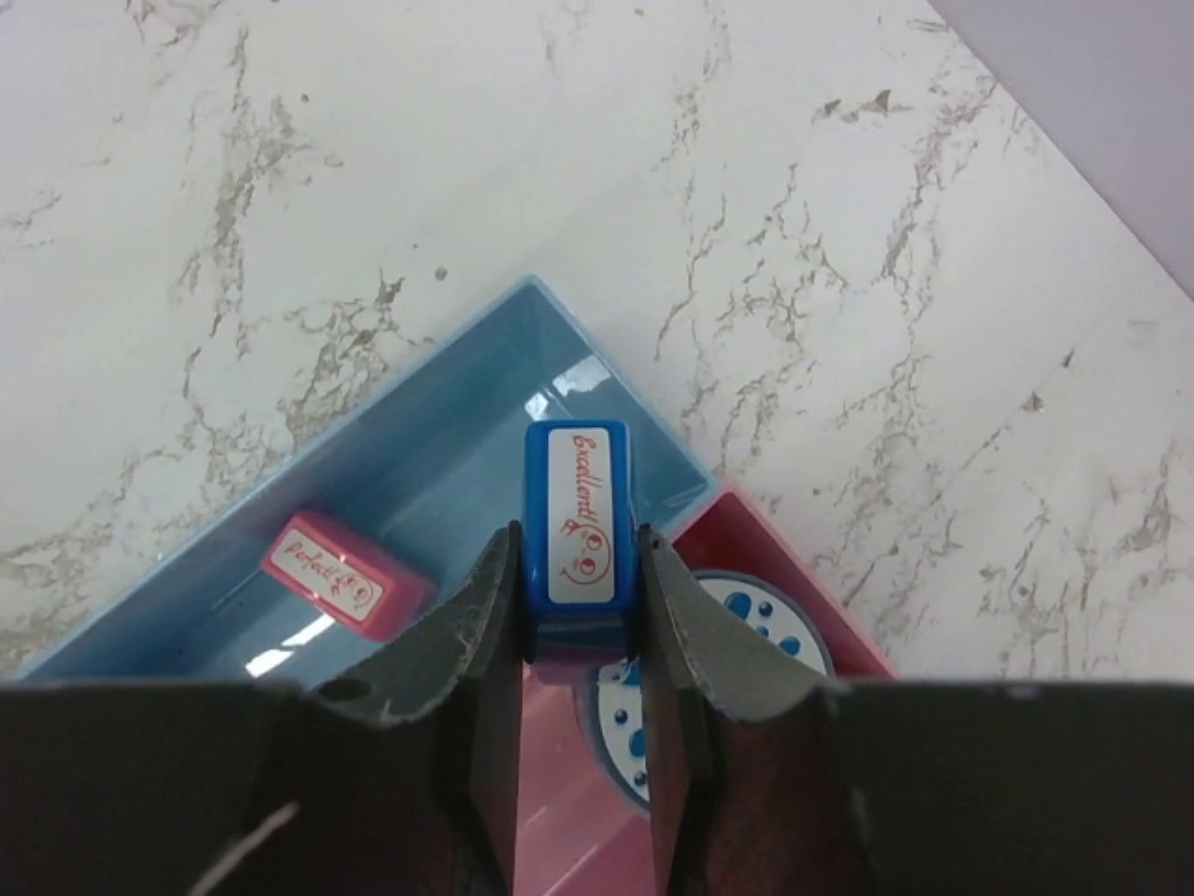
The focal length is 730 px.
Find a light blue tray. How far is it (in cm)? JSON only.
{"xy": [420, 467], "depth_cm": 24.4}
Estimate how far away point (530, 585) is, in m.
0.122
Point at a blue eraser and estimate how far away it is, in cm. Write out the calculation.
Position in the image: (579, 480)
Opposite edges: (580, 420), (580, 669)
Span in the image = 669 − 420 = 249 px
Physical span ≈ 4.5 cm
Depth = focal length × physical span ÷ span in the image = 730 × 4.5 ÷ 249 = 13.2 cm
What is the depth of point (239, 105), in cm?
25.4
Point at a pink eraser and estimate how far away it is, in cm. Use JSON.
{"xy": [318, 559], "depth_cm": 18.6}
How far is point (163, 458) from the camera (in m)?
0.236
